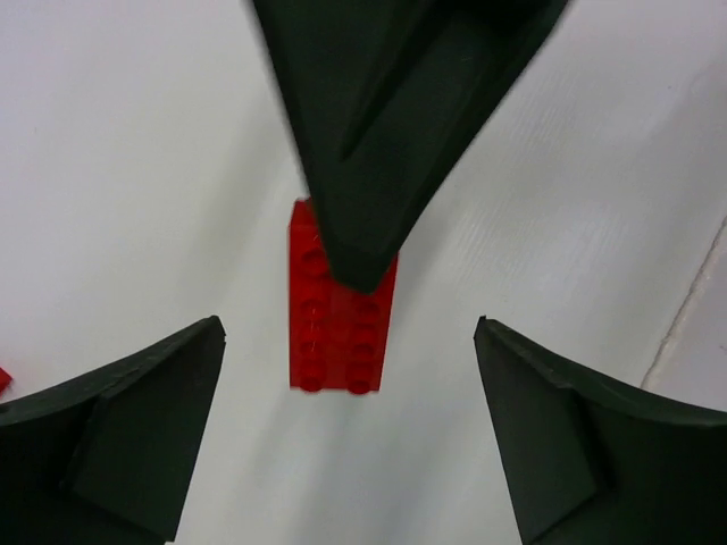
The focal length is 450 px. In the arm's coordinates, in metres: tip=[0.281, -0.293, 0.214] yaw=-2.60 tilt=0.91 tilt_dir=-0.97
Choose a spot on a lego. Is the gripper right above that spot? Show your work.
Lego: at (339, 324)
Where the gripper would land: (347, 328)
Gap right in the picture ≈ -0.001 m
Gap up in the picture ≈ 0.003 m
Picture right, in the arm's axes = (cos(yaw), sin(yaw)) = (cos(-2.60), sin(-2.60)) = (-0.857, -0.516)
Picture up, in the arm's axes = (-sin(yaw), cos(yaw)) = (0.516, -0.857)
Move = gap right × picture right + gap up × picture up = -0.001 × (-0.857, -0.516) + 0.003 × (0.516, -0.857) = (0.002, -0.002) m
New position = tip + move = (0.281, -0.293) + (0.002, -0.002) = (0.283, -0.295) m
Distance to move = √(0.002² + (-0.002)²) = 0.003 m
Lined up (within 0.02 m)? 0.003 < 0.02, so yes
